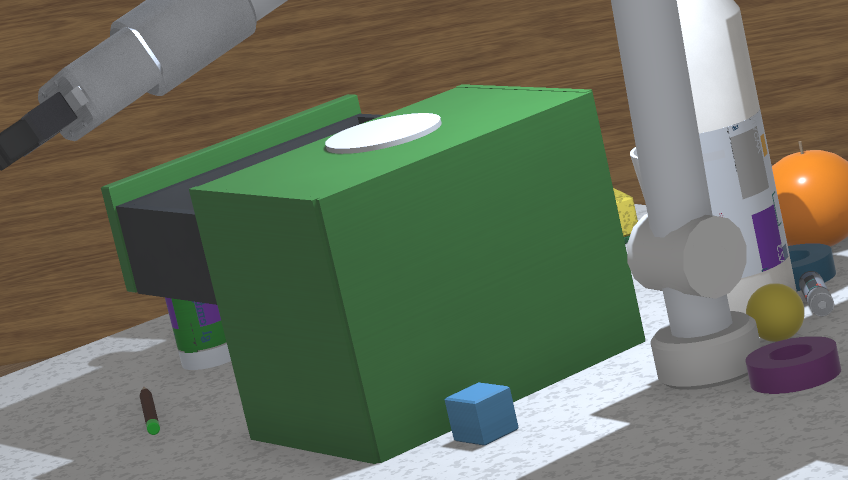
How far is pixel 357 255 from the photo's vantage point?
228.4cm

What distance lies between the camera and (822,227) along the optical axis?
2.556 m

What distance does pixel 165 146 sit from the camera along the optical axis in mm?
6014

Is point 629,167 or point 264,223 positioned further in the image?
point 629,167

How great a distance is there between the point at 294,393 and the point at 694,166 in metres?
0.338

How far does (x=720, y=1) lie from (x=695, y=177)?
0.164 m

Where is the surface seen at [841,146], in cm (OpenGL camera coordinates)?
(74.6, 16.7, -578.8)

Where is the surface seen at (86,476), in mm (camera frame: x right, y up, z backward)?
(-254, -178, -2437)

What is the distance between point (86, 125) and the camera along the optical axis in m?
2.003

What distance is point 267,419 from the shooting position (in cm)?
240.6

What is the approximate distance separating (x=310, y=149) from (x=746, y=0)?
3.399 meters

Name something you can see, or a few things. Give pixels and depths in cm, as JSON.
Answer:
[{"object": "cube", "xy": [481, 413], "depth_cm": 228.9}, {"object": "coaster", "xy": [383, 133], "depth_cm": 240.6}]

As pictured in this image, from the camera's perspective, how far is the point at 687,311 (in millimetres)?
2309

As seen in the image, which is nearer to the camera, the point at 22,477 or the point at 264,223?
the point at 264,223

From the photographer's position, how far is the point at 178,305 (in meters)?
2.644

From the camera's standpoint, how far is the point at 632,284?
2.442 m

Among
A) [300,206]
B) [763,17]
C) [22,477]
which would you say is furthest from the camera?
[763,17]

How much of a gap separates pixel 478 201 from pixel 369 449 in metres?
0.198
